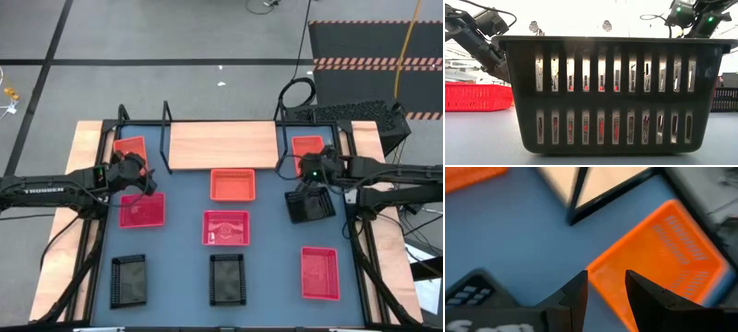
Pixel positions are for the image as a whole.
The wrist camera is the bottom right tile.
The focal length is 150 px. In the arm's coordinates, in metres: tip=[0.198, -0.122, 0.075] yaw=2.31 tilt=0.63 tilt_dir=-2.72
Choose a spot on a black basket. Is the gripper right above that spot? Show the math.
Black basket: at (472, 290)
Going straight down, the gripper lands at: (584, 280)
Error right in the picture ~ -0.125 m
Error up in the picture ~ -0.014 m
Picture right, in the arm's axes = (cos(yaw), sin(yaw)) = (cos(2.31), sin(2.31)) = (-0.674, 0.739)
Picture up, in the arm's axes = (-sin(yaw), cos(yaw)) = (-0.739, -0.674)
Move = error right * picture right + error up * picture up = -0.125 * (-0.674, 0.739) + (-0.014) * (-0.739, -0.674) = (0.095, -0.083) m
New position = tip + move = (0.198, -0.122) + (0.095, -0.083) = (0.293, -0.205) m
Length of the move = sqrt(0.095**2 + (-0.083)**2) = 0.126 m
Lined up (within 0.02 m)? 0.126 >= 0.02, so no
